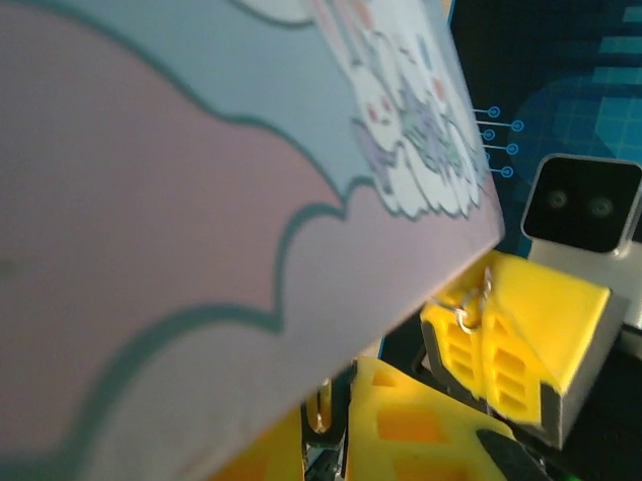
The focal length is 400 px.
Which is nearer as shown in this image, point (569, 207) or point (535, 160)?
point (569, 207)

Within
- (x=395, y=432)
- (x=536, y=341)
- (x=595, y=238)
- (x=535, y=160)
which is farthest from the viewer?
(x=535, y=160)

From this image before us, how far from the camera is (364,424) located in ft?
0.208

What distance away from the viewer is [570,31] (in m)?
0.590

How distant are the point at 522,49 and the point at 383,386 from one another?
70.5 cm

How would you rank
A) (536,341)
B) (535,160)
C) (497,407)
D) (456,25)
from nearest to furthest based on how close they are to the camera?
(536,341) < (497,407) < (535,160) < (456,25)

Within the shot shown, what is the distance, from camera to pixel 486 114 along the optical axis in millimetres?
641

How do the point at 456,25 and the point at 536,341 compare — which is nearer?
the point at 536,341

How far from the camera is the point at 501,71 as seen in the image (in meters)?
0.630

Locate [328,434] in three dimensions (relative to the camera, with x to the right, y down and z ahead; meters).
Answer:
(0.001, 0.040, 0.081)

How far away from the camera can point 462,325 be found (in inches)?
4.84

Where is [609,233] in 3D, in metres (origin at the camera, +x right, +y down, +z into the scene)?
(0.125, -0.003, 0.169)

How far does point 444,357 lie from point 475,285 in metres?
0.047

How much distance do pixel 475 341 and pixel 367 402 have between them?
0.069 meters

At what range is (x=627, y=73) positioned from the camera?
0.563 meters

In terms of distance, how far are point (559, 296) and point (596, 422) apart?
66 millimetres

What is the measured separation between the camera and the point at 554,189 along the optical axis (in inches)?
7.33

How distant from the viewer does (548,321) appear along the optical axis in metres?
0.110

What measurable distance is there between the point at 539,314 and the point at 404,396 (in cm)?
5.9

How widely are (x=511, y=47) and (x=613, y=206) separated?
1.867ft

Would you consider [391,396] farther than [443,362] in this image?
No

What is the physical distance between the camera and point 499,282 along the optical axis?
11.1cm

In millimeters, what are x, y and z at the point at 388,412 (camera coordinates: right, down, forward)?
(12, 30, 68)
